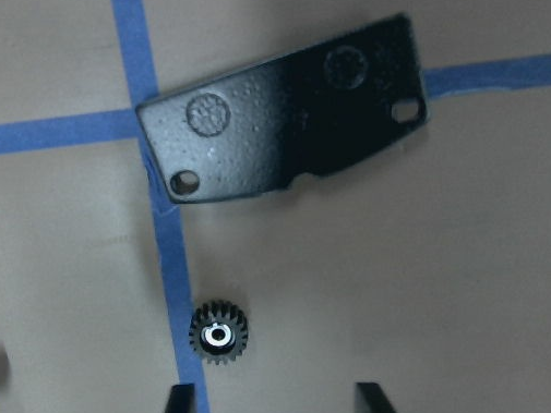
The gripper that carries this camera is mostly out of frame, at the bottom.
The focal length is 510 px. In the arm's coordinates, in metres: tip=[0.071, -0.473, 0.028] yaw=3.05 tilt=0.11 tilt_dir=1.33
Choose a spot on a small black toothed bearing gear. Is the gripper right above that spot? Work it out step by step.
Small black toothed bearing gear: at (218, 331)
Where the gripper would land: (269, 355)
Offset right in the image ≈ -0.019 m
Offset up in the image ≈ 0.014 m
Image right, in the arm's axes = (cos(yaw), sin(yaw)) = (cos(3.05), sin(3.05)) = (-0.996, 0.091)
Image up, in the arm's axes = (-sin(yaw), cos(yaw)) = (-0.091, -0.996)
Move = offset right × image right + offset up × image up = -0.019 × (-0.996, 0.091) + 0.014 × (-0.091, -0.996) = (0.018, -0.016) m
Goal = tip + move = (0.071, -0.473) + (0.018, -0.016) = (0.089, -0.489) m
Length of the move = √(0.018² + (-0.016)²) = 0.024 m
Lined up (within 0.02 m)? 0.024 ≥ 0.02, so no
